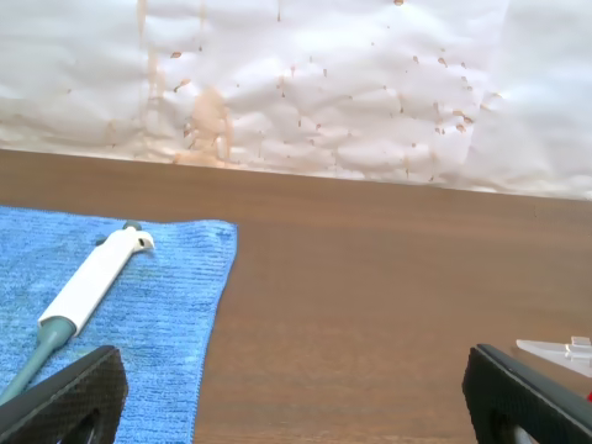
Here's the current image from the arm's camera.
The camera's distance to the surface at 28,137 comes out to 59.7 centimetres.
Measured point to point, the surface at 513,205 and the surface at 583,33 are 24.3 centimetres apart.
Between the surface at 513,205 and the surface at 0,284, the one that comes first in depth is the surface at 0,284.
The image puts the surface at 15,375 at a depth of 27.0 centimetres.
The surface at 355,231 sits 49.0 centimetres from the camera.
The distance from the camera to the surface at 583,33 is 54.2 centimetres.
